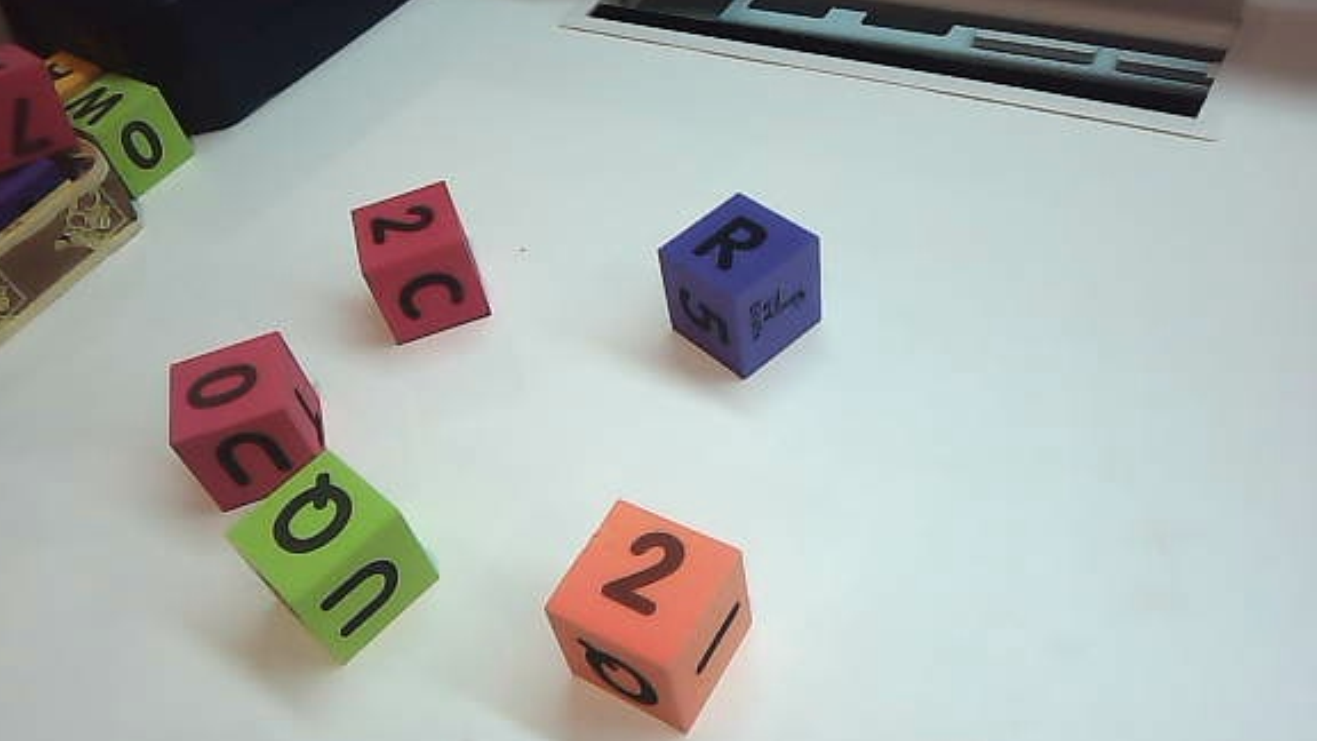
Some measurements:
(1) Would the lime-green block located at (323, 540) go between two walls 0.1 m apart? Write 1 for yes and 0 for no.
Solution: 1
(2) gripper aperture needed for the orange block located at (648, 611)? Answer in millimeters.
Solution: I'd put it at 67 mm.
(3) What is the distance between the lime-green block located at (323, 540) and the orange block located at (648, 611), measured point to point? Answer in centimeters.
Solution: I'd say 13.0 cm.
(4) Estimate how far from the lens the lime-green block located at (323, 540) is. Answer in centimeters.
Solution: I'd say 39.2 cm.
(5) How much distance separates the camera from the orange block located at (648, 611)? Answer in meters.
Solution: Looks like 0.347 m.
